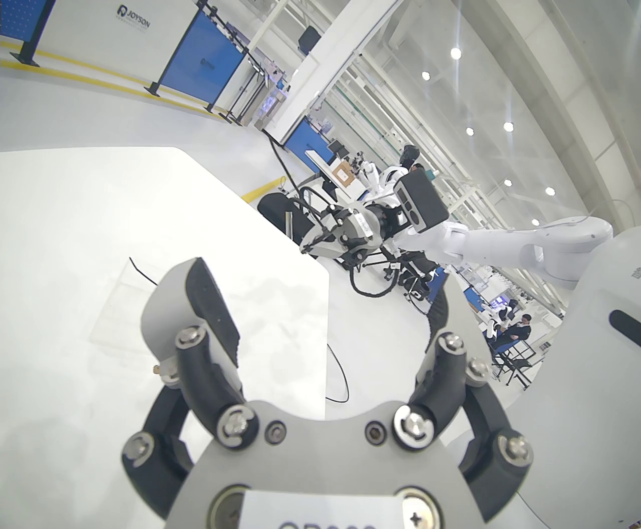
* **point (193, 116) depth estimate:** 320 cm
* **point (428, 204) depth estimate:** 26 cm
* **point (305, 25) depth estimate:** 413 cm
* **point (555, 418) depth estimate:** 30 cm
* **point (248, 285) depth estimate:** 47 cm
